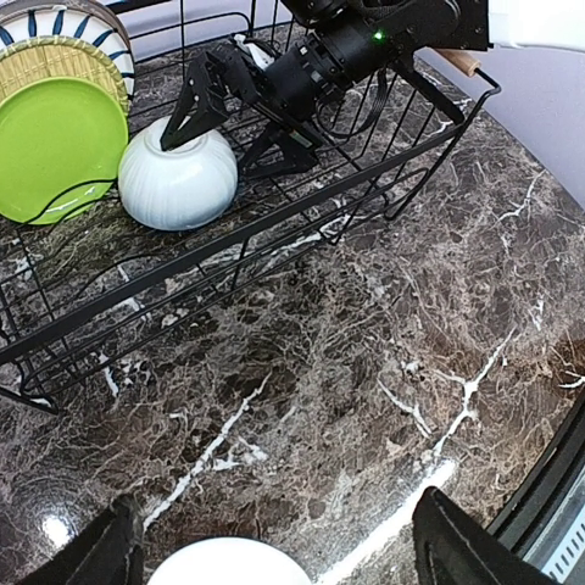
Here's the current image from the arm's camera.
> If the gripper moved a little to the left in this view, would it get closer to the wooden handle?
no
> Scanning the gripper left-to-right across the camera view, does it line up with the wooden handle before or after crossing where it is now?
after
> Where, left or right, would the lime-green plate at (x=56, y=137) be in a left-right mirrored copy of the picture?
right
